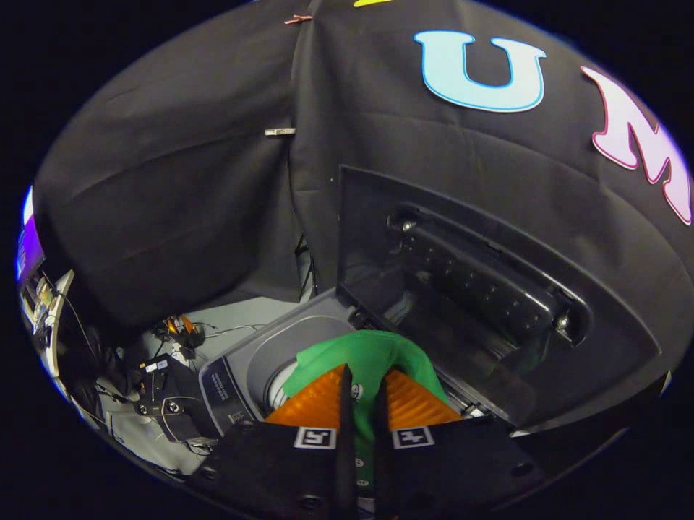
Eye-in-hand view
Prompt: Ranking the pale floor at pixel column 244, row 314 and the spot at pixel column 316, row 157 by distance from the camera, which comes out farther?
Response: the pale floor at pixel column 244, row 314

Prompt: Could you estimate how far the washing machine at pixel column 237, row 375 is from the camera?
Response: 280 mm

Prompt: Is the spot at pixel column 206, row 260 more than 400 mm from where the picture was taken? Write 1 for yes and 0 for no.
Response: 1

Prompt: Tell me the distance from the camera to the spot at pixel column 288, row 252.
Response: 1030 mm

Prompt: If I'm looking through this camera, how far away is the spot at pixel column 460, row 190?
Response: 503 mm

